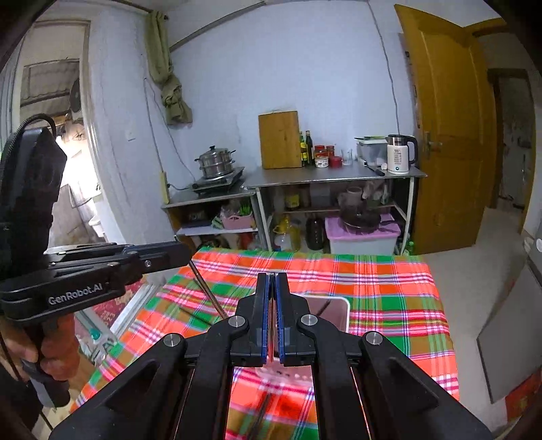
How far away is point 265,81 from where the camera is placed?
1.323 metres

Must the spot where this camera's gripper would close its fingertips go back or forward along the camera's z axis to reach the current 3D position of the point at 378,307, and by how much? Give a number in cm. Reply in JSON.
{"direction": "forward", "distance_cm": 24.3}

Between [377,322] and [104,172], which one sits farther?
[104,172]

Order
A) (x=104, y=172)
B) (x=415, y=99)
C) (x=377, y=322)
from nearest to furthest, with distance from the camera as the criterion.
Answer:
(x=377, y=322), (x=104, y=172), (x=415, y=99)

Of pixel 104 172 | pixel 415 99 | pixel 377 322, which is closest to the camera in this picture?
pixel 377 322

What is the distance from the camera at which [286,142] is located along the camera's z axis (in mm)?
1483

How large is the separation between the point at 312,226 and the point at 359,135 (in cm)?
84.6

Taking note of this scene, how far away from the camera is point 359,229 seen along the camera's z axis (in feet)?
4.377

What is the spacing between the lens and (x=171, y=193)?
5.022ft

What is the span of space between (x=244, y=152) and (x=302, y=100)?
64.4cm

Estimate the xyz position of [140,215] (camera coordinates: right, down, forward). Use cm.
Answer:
(-87.7, -7.7, 122.3)

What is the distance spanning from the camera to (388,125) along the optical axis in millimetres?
1299

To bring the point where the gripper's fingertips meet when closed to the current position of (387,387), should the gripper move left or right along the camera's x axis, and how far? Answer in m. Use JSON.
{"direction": "right", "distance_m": 0.035}

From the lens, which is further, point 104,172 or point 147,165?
point 147,165

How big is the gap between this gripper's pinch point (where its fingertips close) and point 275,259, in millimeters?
492

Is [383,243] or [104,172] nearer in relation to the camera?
[104,172]

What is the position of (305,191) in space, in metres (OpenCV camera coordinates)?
(0.276, -0.275, 1.572)

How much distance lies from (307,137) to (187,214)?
3.705 ft

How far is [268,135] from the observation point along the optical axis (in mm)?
1507

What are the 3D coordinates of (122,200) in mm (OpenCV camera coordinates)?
(-951, -170, 1095)

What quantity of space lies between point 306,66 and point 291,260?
1462mm

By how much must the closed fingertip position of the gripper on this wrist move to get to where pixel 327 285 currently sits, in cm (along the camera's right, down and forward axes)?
(14.0, 10.4, 34.9)

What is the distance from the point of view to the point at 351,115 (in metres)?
1.336

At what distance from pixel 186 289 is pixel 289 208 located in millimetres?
1210

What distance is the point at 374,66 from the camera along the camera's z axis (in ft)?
3.555

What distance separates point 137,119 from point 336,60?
1514 mm

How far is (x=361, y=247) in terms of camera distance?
132.0 cm
